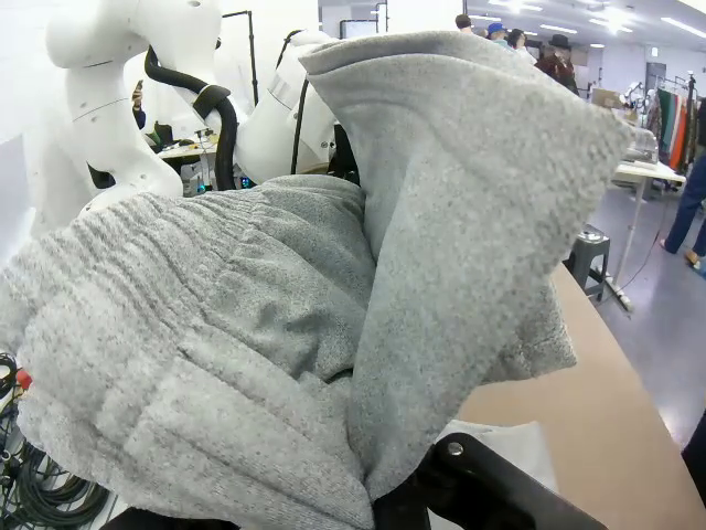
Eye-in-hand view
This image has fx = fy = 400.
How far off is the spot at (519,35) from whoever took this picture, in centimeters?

346.2 cm

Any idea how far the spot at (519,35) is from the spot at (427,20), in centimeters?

101.5 cm

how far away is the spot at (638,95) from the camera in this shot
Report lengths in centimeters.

411.5 cm

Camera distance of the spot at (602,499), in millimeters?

349 mm

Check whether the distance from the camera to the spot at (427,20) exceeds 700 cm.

No

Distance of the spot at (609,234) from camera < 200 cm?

No

